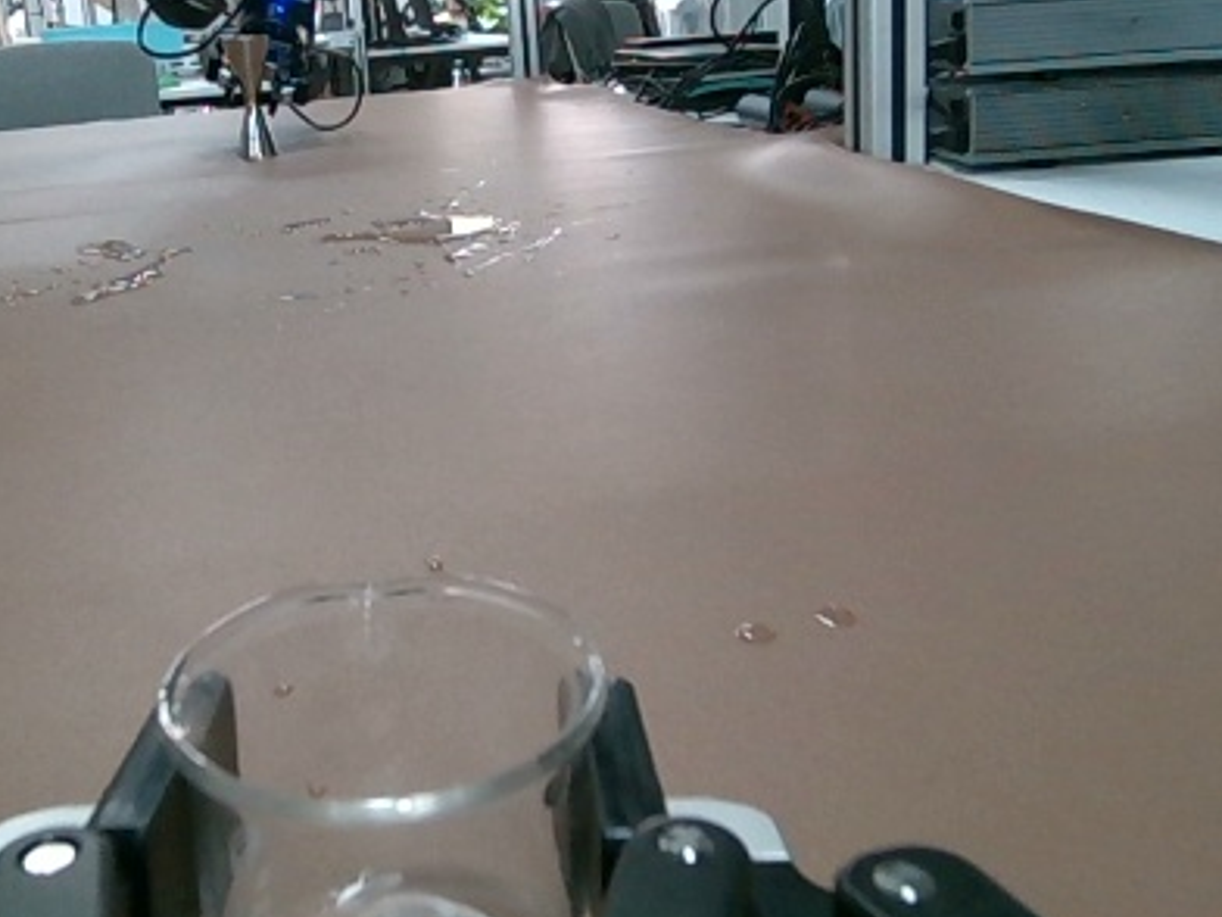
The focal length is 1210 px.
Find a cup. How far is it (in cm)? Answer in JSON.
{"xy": [394, 828], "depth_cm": 12.3}
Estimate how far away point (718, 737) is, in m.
0.221
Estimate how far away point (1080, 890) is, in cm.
17.6
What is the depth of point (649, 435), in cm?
37.6
